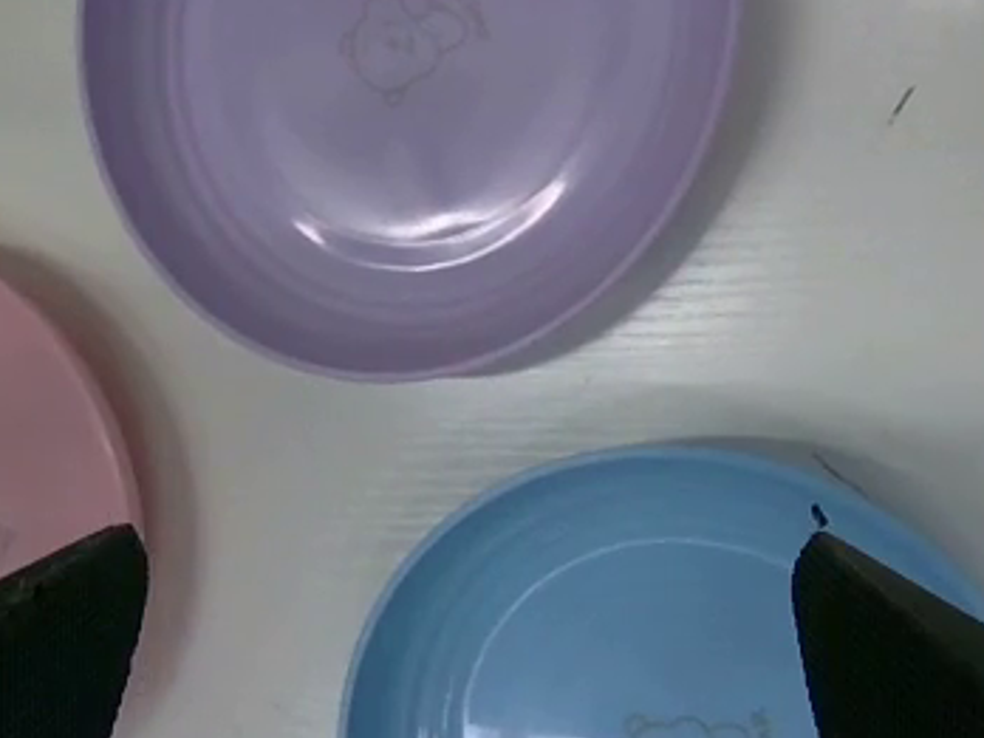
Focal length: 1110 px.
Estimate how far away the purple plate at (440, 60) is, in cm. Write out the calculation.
Real size ≈ 19.3 cm
Edges: (83, 60), (730, 60)
Size in the image = 730 - 83 = 647 px
Distance = focal length * real size / size in the image = 1110 * 19.3 / 647 = 33.1 cm
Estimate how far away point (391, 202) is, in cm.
33.1
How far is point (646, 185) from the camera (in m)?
0.305
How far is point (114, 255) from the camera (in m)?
0.367
